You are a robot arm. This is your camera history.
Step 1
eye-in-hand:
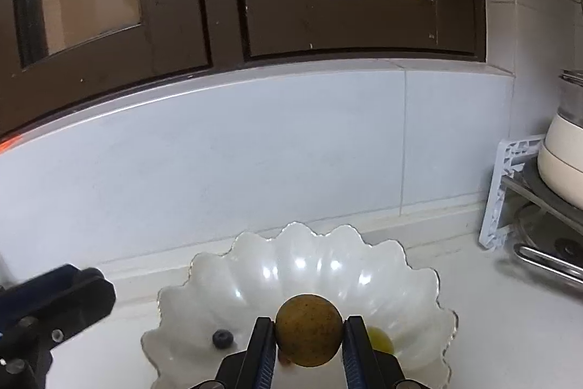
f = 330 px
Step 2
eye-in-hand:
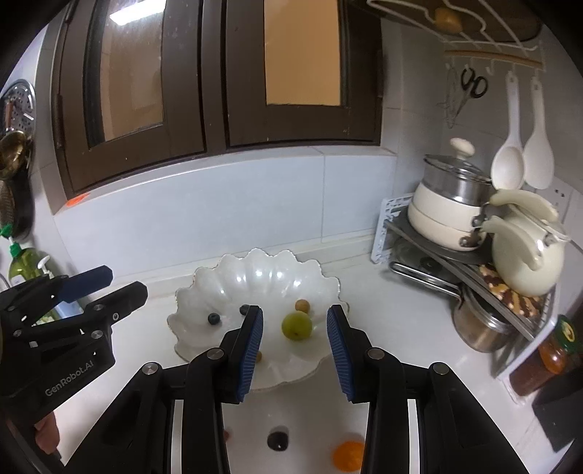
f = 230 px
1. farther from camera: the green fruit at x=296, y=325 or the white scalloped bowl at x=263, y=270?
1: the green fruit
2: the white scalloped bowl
2: the white scalloped bowl
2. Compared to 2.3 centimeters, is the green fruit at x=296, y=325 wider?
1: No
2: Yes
2: Yes
